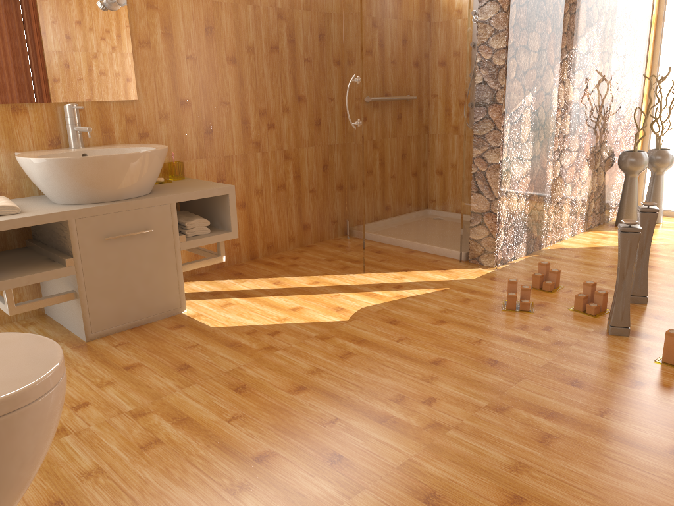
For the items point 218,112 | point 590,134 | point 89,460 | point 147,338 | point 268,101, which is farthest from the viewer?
point 590,134

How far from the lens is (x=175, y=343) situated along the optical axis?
2453mm

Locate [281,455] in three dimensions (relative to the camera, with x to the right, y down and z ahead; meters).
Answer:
(-0.16, 0.58, 1.68)

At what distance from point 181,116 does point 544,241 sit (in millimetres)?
2307

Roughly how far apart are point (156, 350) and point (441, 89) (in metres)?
3.11

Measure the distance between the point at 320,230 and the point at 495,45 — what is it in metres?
1.65

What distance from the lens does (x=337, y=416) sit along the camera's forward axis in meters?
1.87

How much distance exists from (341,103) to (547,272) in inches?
70.7

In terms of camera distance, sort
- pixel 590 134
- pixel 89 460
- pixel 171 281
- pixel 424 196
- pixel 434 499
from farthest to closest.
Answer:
pixel 424 196, pixel 590 134, pixel 171 281, pixel 89 460, pixel 434 499

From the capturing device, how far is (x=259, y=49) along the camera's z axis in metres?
3.42

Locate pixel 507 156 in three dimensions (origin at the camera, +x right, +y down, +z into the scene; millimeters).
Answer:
(927, -525, 3180)

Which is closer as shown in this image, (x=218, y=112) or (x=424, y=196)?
(x=218, y=112)

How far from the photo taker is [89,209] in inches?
94.4

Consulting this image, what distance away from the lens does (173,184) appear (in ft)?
9.65

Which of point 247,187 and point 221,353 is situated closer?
point 221,353

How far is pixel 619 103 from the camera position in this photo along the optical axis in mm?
4116

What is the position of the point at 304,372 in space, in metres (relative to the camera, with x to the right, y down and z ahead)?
(-0.12, 0.44, 2.17)

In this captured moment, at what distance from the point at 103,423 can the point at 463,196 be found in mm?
2289

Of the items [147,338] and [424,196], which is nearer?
[147,338]

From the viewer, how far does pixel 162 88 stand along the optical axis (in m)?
3.05

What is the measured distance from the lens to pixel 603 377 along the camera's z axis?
82.0 inches

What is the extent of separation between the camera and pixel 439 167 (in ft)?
15.4

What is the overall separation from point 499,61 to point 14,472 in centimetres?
283
